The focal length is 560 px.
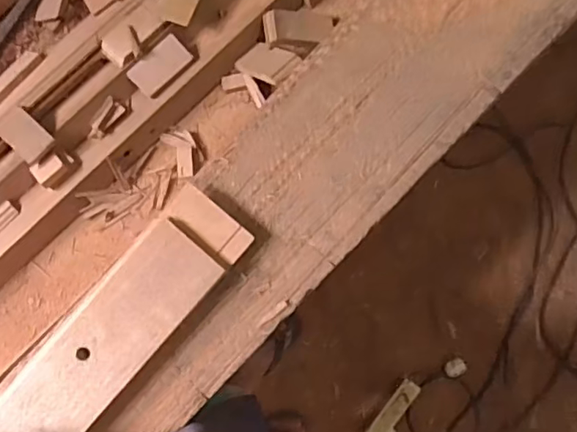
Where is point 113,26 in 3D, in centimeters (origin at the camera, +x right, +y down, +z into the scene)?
(-24.4, -25.9, 76.1)

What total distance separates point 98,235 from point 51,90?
0.212 m

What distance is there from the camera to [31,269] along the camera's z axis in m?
0.692

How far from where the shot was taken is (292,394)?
1.291 m

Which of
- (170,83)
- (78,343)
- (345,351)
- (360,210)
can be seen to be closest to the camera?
(78,343)

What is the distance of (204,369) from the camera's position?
0.639 meters

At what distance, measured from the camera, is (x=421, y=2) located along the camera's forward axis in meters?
0.710

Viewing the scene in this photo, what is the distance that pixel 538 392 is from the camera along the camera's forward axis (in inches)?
51.09

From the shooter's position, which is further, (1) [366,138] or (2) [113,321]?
(1) [366,138]

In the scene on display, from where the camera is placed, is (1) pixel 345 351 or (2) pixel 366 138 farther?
(1) pixel 345 351

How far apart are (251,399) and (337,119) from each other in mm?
416

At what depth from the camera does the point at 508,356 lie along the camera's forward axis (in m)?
1.295

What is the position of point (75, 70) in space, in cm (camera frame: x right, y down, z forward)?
(-29.6, -20.0, 75.2)

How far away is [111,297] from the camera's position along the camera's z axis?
0.616m

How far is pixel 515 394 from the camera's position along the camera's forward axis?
1293 millimetres

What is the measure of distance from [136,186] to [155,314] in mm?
198

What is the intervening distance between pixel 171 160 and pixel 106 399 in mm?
317

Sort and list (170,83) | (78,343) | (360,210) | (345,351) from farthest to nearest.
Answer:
(345,351) > (170,83) > (360,210) > (78,343)

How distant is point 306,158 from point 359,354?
76.4cm

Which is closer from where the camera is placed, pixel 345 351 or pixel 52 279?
pixel 52 279

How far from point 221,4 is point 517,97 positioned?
85.7cm

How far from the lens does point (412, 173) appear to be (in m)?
0.678

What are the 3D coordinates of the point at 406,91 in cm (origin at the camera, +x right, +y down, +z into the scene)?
(13.3, -14.3, 69.2)
